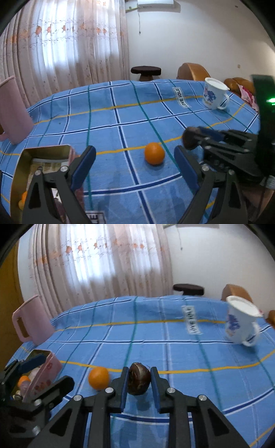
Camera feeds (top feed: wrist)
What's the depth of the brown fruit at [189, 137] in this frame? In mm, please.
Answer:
About 155 mm
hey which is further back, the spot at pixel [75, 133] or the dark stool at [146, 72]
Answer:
The dark stool at [146, 72]
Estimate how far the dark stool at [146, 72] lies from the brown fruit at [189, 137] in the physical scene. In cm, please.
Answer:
About 191.3 cm
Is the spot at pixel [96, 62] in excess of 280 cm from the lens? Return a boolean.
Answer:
False
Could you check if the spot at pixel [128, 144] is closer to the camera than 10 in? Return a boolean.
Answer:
True
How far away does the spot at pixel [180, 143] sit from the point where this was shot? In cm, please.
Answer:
About 20.4 cm
